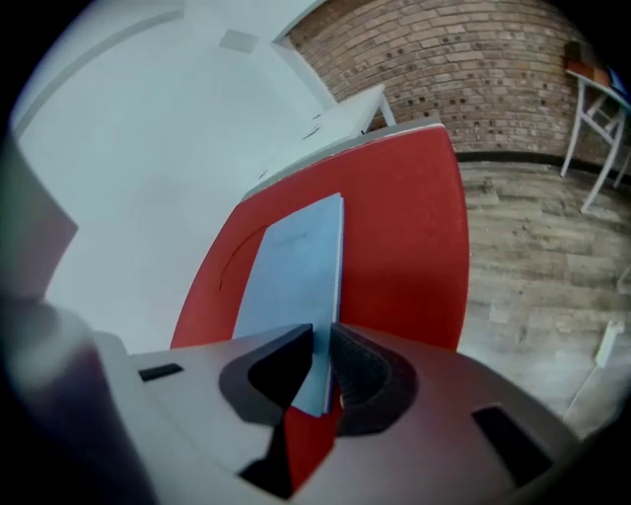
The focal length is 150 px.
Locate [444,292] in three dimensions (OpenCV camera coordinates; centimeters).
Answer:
(8.2, 2.7, 7.8)

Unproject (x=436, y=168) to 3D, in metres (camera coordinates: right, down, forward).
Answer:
(0.126, -0.089, 0.123)

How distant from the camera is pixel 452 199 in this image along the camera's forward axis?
0.329ft

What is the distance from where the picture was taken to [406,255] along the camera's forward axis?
4.18 inches

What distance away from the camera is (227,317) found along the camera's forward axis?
21.9 centimetres

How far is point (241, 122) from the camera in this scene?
608mm

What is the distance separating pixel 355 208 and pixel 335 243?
0.050 meters

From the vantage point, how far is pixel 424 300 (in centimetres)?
8.4

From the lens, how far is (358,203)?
16.7cm

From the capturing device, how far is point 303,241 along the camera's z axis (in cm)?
17.0

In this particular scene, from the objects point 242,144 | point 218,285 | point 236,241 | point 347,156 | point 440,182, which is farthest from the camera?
point 242,144

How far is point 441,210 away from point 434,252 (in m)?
0.041

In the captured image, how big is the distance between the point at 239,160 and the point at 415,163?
31.85 inches

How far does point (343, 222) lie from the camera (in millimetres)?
165

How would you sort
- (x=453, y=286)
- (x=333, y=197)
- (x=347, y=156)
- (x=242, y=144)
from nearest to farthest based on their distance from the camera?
(x=453, y=286) → (x=333, y=197) → (x=347, y=156) → (x=242, y=144)

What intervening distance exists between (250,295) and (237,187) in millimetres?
689

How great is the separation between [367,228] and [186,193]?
2.469ft

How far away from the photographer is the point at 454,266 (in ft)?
0.266

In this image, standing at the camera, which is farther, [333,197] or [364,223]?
[333,197]

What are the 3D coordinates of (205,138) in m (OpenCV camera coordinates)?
(-0.540, -0.534, 0.507)

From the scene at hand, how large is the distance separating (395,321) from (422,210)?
0.096 metres

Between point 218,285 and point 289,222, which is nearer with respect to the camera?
point 289,222

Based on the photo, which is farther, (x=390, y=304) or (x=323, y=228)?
(x=323, y=228)
